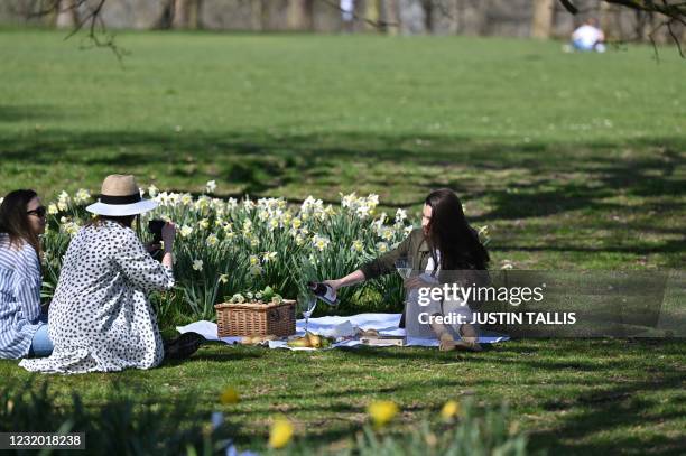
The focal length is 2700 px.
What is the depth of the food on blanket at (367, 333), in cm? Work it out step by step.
Endpoints: (357, 333), (379, 332)
True size ~ 12.4 cm
Size in pixels = sqrt((379 - 357)**2 + (333 - 332)**2) = 22 px
Distance = focal length * true size / size in pixels = 2700 * 12.4 / 22 = 1521.8 cm
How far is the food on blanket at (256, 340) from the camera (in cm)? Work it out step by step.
Endpoints: (240, 341), (277, 339)
True size ~ 21.1 cm
Size in pixels = sqrt((277 - 240)**2 + (341 - 339)**2) = 37 px
Distance = focal length * true size / size in pixels = 2700 * 21.1 / 37 = 1539.7 cm
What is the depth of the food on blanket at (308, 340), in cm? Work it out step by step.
Endpoints: (288, 341), (330, 343)
True size ~ 23.3 cm
Size in pixels = sqrt((330 - 288)**2 + (343 - 341)**2) = 42 px
Distance = focal length * true size / size in pixels = 2700 * 23.3 / 42 = 1497.9 cm
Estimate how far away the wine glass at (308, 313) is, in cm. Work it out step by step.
Endpoints: (315, 294), (303, 333)
True size ~ 23.3 cm
Size in pixels = sqrt((315 - 303)**2 + (333 - 294)**2) = 41 px
Distance = focal length * true size / size in pixels = 2700 * 23.3 / 41 = 1534.4 cm
